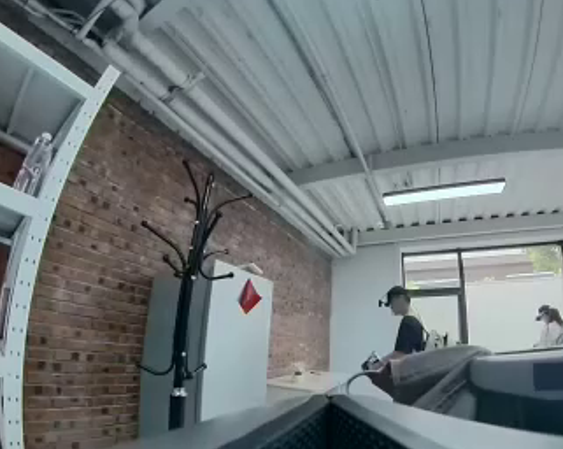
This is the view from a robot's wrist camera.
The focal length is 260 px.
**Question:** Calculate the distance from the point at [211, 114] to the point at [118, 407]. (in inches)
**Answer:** It comes to 72.9in.

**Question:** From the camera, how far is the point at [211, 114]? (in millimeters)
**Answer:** About 1688mm from the camera.

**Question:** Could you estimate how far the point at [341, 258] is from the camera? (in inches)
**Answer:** 167.4in.

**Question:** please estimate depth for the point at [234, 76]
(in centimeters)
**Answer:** It's 189.2cm away.

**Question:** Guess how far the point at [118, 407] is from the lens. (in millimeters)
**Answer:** It's about 1175mm away.

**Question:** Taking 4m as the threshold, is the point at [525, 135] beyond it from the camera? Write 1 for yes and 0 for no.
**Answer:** 0

